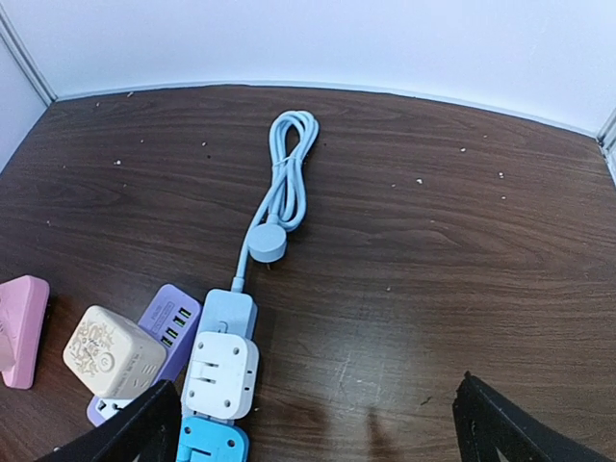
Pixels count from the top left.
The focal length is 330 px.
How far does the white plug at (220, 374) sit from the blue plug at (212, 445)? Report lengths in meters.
~0.057 meters.

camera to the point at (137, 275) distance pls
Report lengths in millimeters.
~321 millimeters.

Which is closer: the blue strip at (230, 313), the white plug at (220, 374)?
The white plug.

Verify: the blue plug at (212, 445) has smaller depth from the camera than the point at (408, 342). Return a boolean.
True

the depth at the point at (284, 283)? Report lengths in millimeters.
~309 millimeters.

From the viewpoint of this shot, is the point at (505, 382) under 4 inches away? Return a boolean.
False

